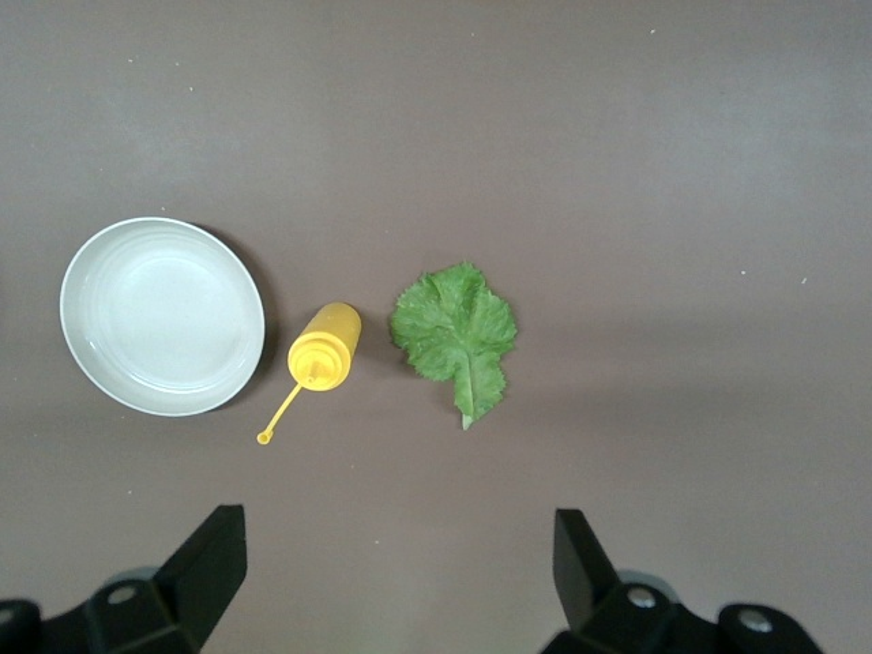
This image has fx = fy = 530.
In the left-right direction, the yellow squeeze bottle is displaced from the claw by 8 cm left.
The move that takes the tool tip to the leaf, in its own frame, is 3 cm right, 2 cm up and 35 cm forward.
The depth at the yellow squeeze bottle is 40 cm.
In the wrist camera image, pointing straight at the yellow squeeze bottle requires the gripper to move up.
